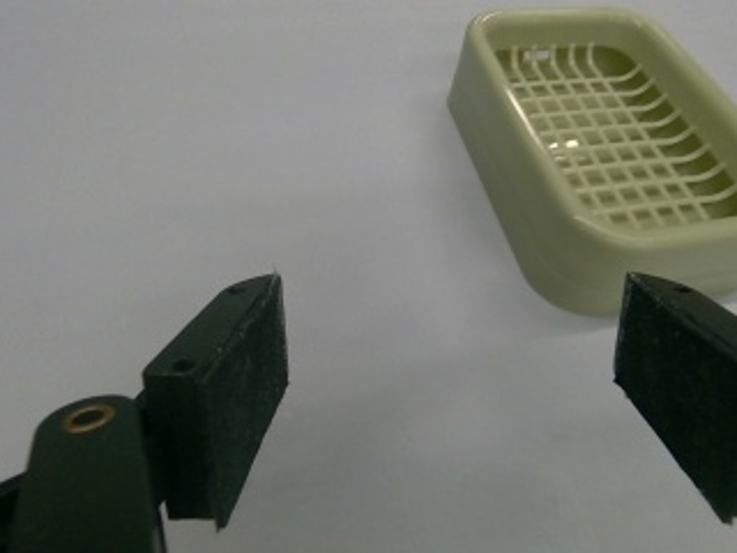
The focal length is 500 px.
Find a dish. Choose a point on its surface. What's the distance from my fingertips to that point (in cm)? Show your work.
Where the fingertips would meet: at (446, 305), depth: about 11.2 cm
Dish: at (625, 162), depth: about 17.4 cm
Forward = object depth - fingertip depth = 17.4 - 11.2 = 6.2 cm
Right of the fingertips: about 6.9 cm
Down from the fingertips: about -4.6 cm
Total distance = sqrt(forward^2 + right^2 + down^2) = sqrt(6.2^2 + 6.9^2 + (-4.6)^2) = 10.4 cm
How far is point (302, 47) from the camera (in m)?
0.23
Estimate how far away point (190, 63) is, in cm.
21.1
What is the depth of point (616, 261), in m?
0.14
